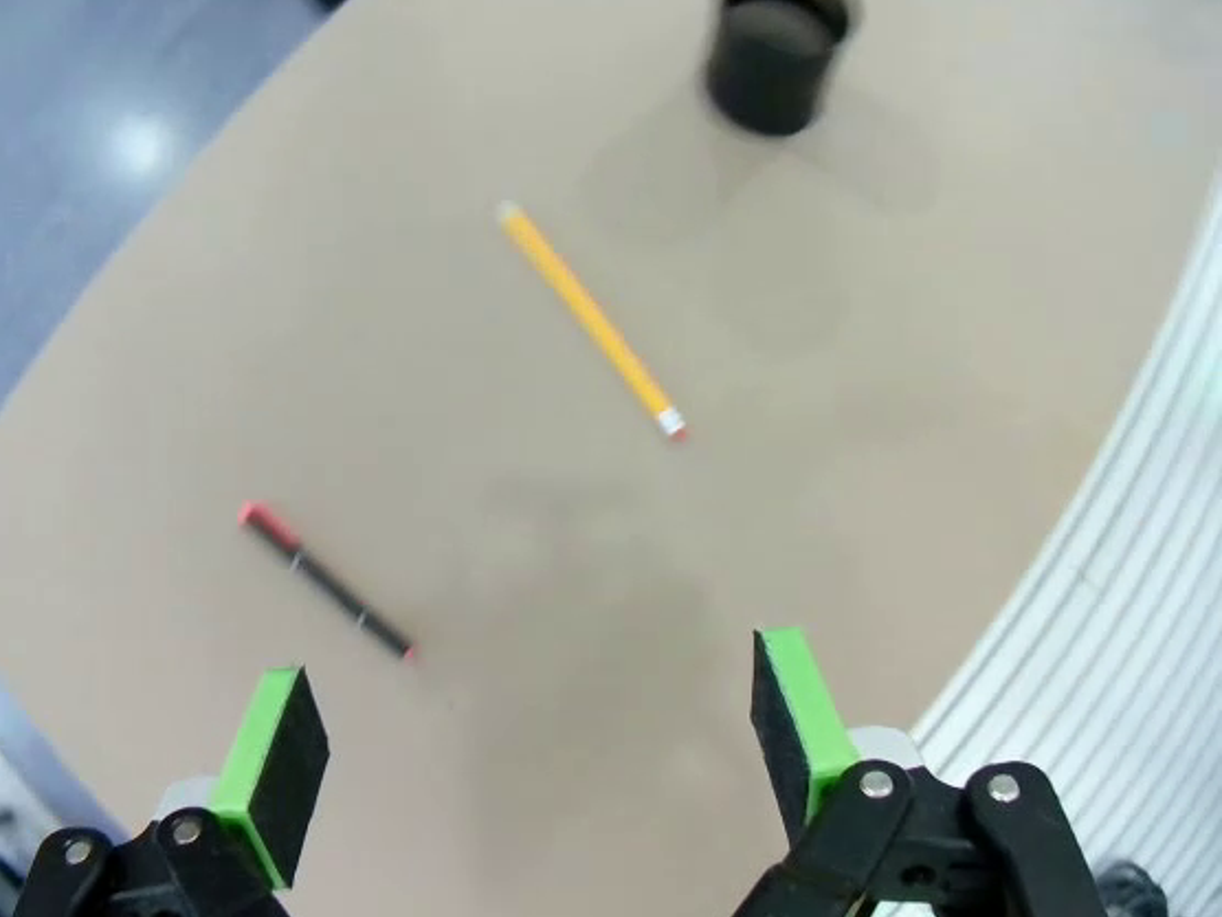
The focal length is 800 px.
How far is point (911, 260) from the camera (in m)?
0.455
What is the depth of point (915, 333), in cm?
44.9
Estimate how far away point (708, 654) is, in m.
0.441
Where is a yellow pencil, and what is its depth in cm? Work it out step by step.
Location: (515, 225)
Endpoints: (502, 205), (684, 436)
Apparent span = sqrt((684 - 502)^2 + (436 - 205)^2) = 294 px
Actual span ≈ 18.1 cm
Depth = focal length * actual span / apparent span = 800 * 18.1 / 294 = 49.3 cm
